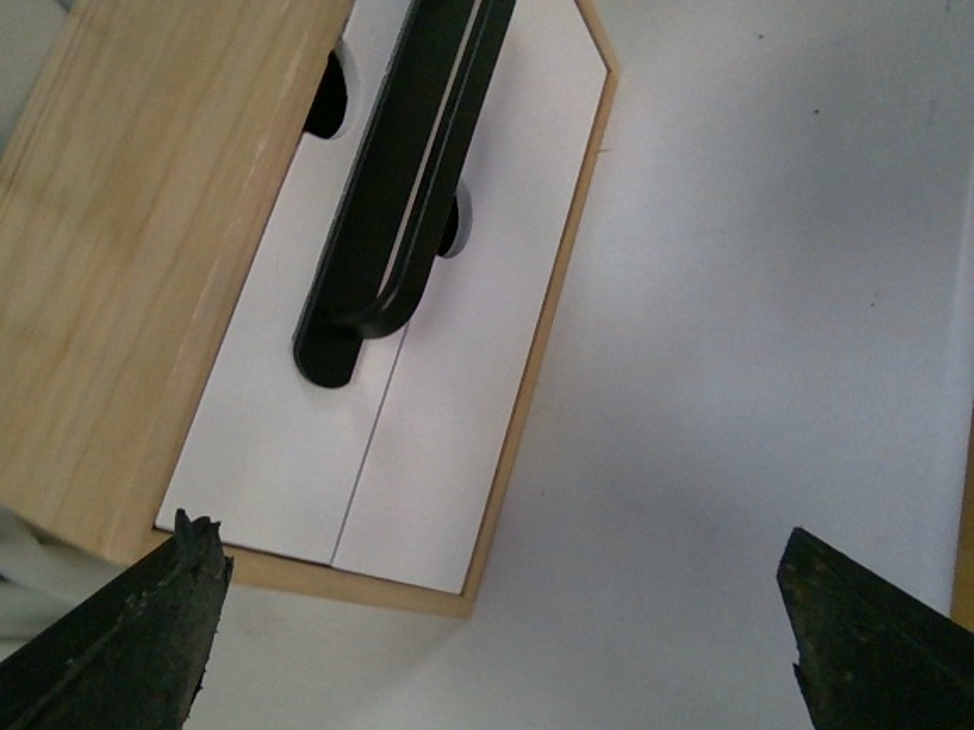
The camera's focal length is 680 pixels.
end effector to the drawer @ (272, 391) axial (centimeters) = 12.6
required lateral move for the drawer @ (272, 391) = left
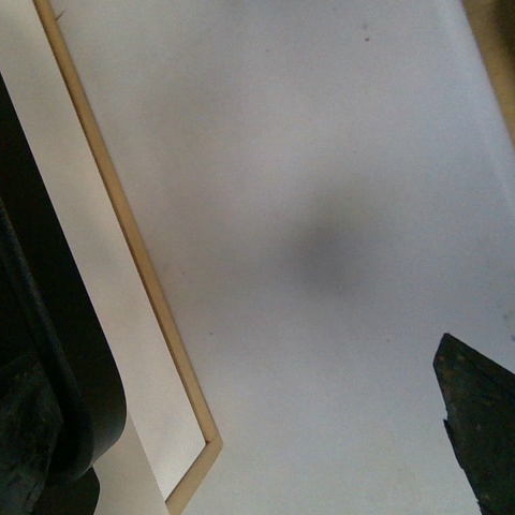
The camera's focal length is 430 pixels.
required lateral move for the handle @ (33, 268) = left
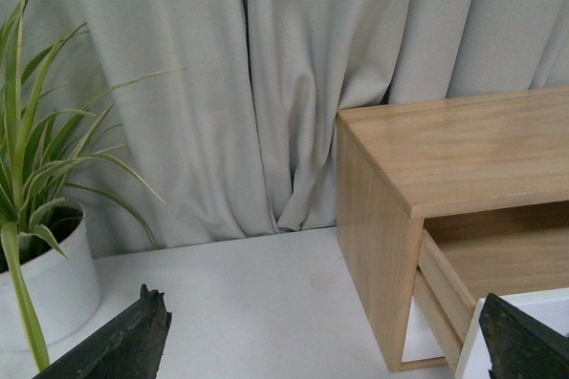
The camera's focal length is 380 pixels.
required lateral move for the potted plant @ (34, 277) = left
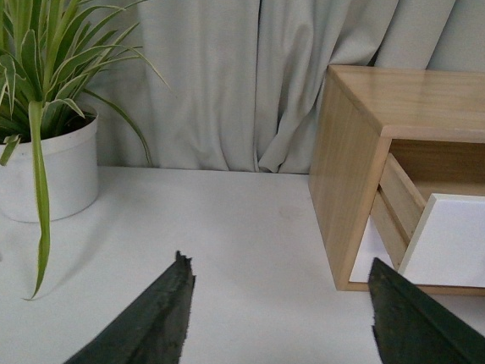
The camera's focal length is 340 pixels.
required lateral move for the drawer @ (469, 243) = right
